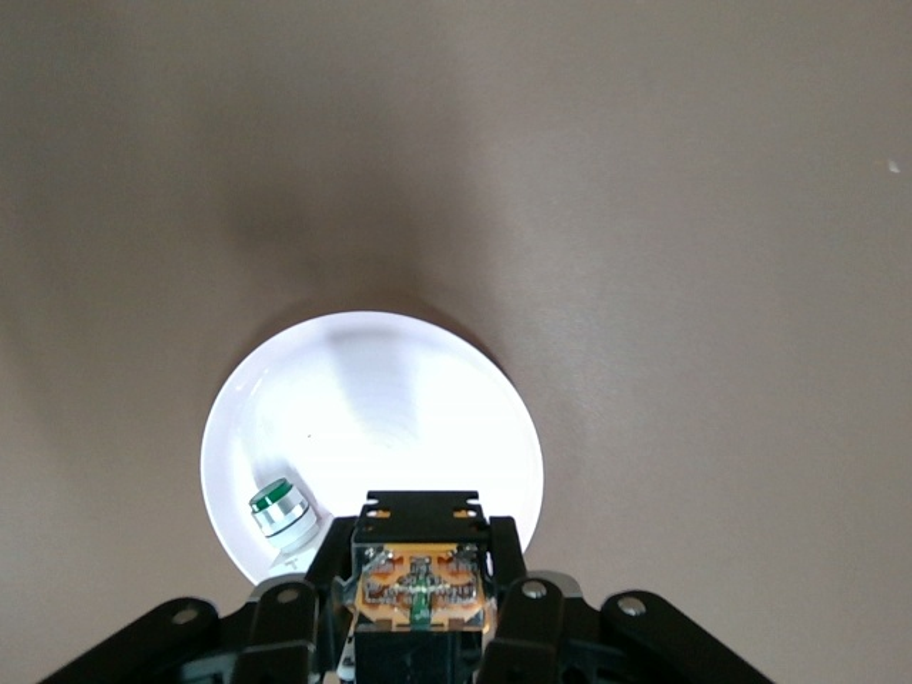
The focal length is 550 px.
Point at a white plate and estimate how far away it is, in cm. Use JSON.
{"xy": [356, 402], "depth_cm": 29.9}
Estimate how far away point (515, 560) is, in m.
0.131
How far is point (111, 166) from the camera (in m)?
0.283
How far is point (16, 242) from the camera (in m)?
0.291
